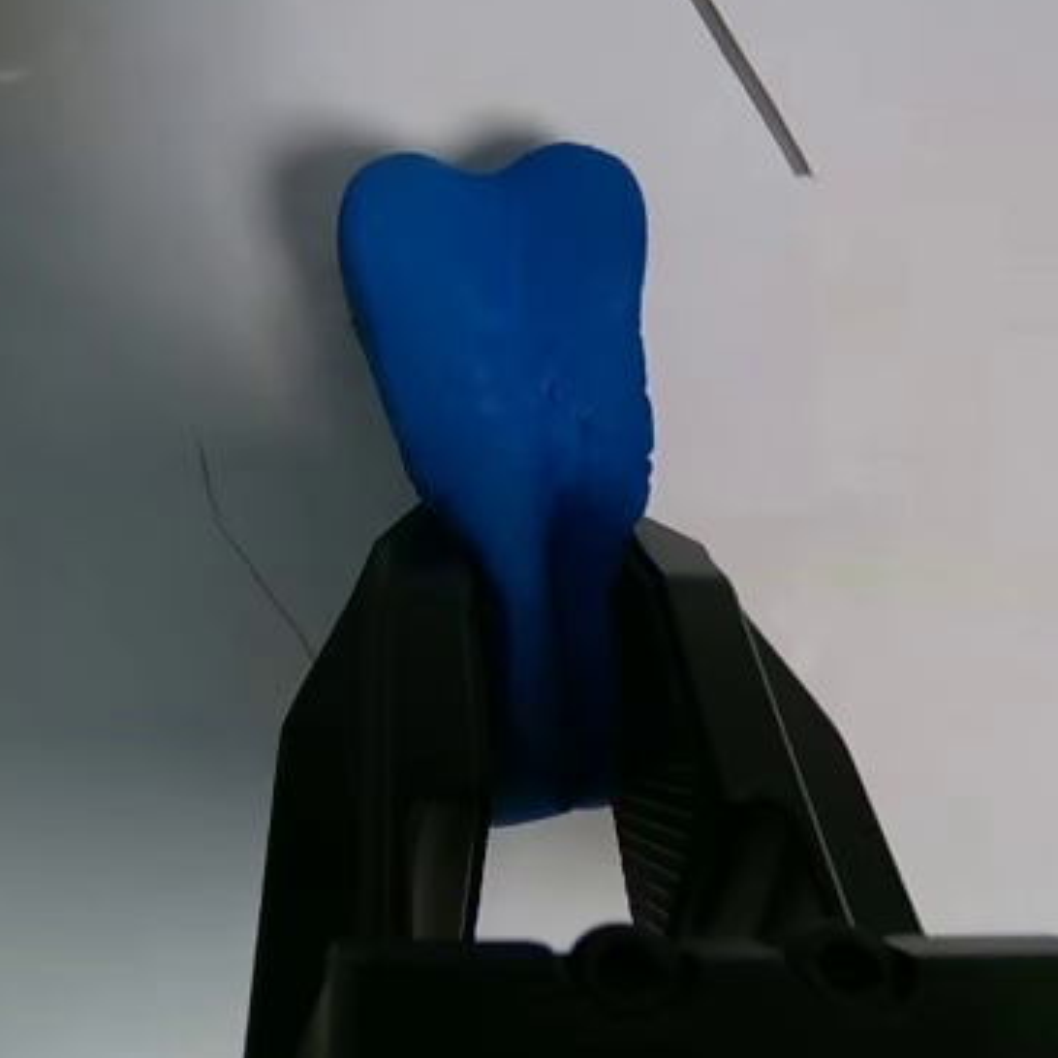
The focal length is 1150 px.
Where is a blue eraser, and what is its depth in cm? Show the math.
Location: (492, 283)
Endpoints: (488, 175), (533, 818)
Size in pixels = sqrt((533 - 488)**2 + (818 - 175)**2) = 645 px
Physical size ~ 6.8 cm
Distance from the camera = focal length * physical size / size in pixels = 1150 * 6.8 / 645 = 12.1 cm
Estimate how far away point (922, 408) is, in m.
0.156
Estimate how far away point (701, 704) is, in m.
0.096
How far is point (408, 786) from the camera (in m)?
0.085
